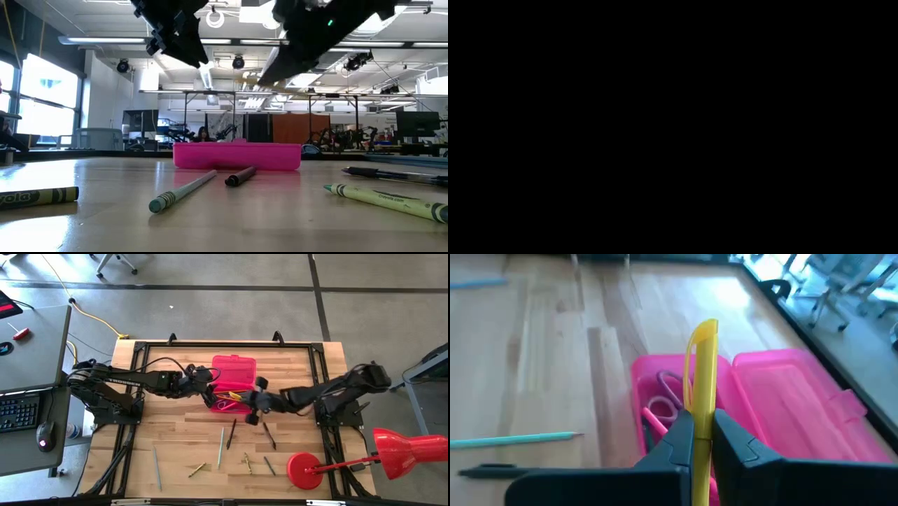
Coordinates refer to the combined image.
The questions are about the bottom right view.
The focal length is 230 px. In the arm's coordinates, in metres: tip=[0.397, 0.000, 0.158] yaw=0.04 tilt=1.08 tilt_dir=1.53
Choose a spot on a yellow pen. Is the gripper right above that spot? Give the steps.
Yellow pen: at (703, 359)
Where the gripper would land: (699, 419)
Offset right in the image ≈ -0.003 m
Offset up in the image ≈ 0.015 m
Image right, in the arm's axes = (cos(yaw), sin(yaw)) = (cos(0.04), sin(0.04)) = (0.999, 0.040)
Image up, in the arm's axes = (-sin(yaw), cos(yaw)) = (-0.040, 0.999)
Move = offset right * image right + offset up * image up = -0.003 * (0.999, 0.040) + 0.015 * (-0.040, 0.999) = (-0.004, 0.015) m
Target = tip + move = (0.397, 0.000) + (-0.004, 0.015) = (0.393, 0.015) m
Length of the move = sqrt((-0.004)^2 + 0.015^2) = 0.016 m
Lined up (within 0.02 m)? 0.016 < 0.02, so yes
